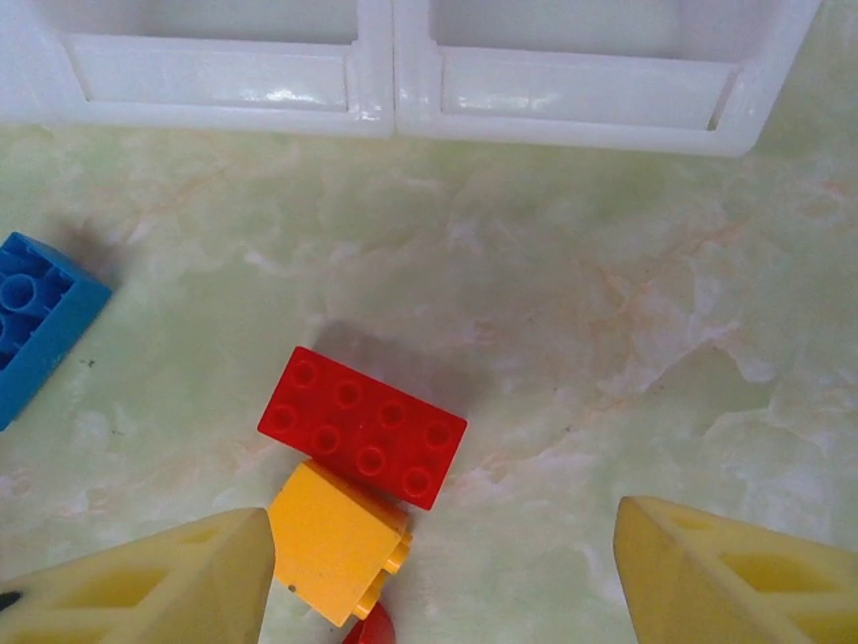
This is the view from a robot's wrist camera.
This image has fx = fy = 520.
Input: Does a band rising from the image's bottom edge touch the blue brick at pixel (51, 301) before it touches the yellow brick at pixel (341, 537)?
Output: no
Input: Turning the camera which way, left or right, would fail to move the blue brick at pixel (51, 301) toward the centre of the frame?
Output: right
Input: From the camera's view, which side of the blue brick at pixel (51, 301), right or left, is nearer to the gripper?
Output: right
